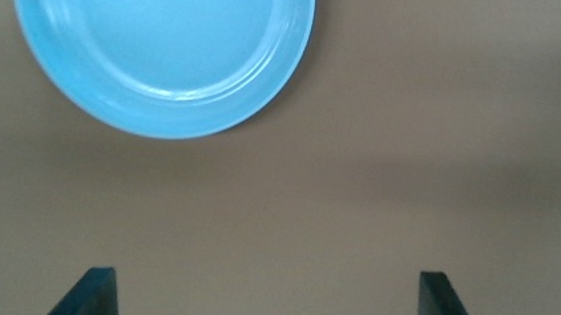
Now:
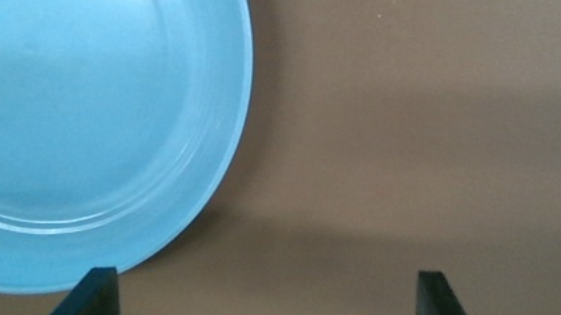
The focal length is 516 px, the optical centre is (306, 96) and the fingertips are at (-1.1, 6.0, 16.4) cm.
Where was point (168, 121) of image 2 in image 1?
[259, 33]
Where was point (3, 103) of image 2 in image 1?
[156, 25]
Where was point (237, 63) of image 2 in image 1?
out of view
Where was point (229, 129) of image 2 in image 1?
[300, 33]
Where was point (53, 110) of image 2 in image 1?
[187, 29]
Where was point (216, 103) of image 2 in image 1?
[290, 20]
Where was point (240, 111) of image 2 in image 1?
[307, 24]
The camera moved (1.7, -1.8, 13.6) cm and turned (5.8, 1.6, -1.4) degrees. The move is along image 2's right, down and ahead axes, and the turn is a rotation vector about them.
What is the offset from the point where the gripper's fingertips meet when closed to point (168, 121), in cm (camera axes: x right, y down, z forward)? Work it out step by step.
Match in image 1: (259, 33)
Lens distortion: small
Corrected for the turn = (259, 33) rotated by (-5.8, -1.6, 1.4) degrees = (246, 84)
Parallax in x = 246 - 168 = 78 px
Pixels from centre = 246 - 306 = -60 px
Depth = (focal length * move right - pixels from centre * move ahead) / parallax = (516 * 1.7 - (-60) * 13.6) / 78 = (877.2 - (-816)) / 78 = 1693.2 / 78 = 21.7 cm
Right of the camera = (x - centre x) * depth / focal length = (168 - 306) * 21.7 / 516 = -5.8 cm
Down from the camera = (y - centre y) * depth / focal length = (121 - 96) * 21.7 / 516 = 1.1 cm
Offset = (right, down, depth) - fingertips = (-5.8, 1.1, 21.7) - (-1.1, 6.0, 16.4) = (-4.7, -4.9, 5.3) cm
Between the fingers? no
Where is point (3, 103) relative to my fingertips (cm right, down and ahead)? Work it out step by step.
Match in image 1: (156, 25)
Lens distortion: small
Corrected for the turn = (156, 25) rotated by (-5.8, -1.6, 1.4) degrees = (143, 73)
Parallax in x = 143 - 3 = 140 px
Pixels from centre = 143 - 306 = -163 px
Depth = (focal length * move right - pixels from centre * move ahead) / parallax = (516 * 1.7 - (-163) * 13.6) / 140 = (877.2 - (-2216.8)) / 140 = 3094 / 140 = 22.1 cm
Right of the camera = (x - centre x) * depth / focal length = (3 - 306) * 22.1 / 516 = -13.0 cm
Down from the camera = (y - centre y) * depth / focal length = (103 - 96) * 22.1 / 516 = 0.3 cm
Offset = (right, down, depth) - fingertips = (-13.0, 0.3, 22.1) - (-1.1, 6.0, 16.4) = (-11.9, -5.7, 5.7) cm
Between the fingers? no
